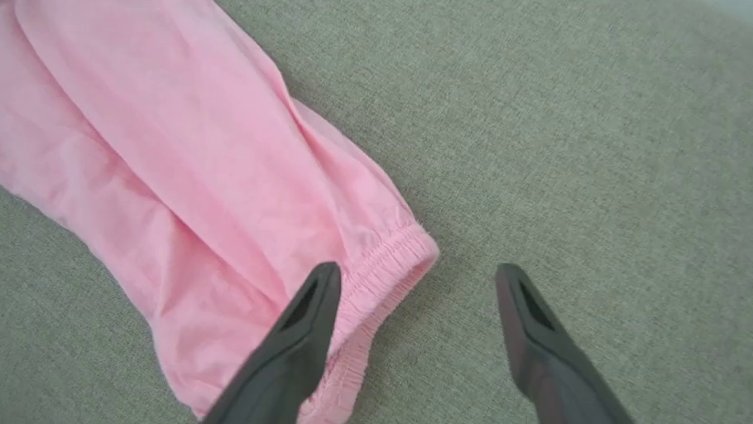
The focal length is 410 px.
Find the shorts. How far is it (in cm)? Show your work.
Location: (165, 157)
Edges: (97, 257), (280, 75)
Apparent size = √((280 - 97)² + (257 - 75)²) = 258 px
Physical size ≈ 13.3 cm
Depth = focal length × physical size / apparent size = 410 × 13.3 / 258 = 21.1 cm
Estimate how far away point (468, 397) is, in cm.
20.2
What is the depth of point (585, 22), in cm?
27.4
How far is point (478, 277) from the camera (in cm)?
21.3
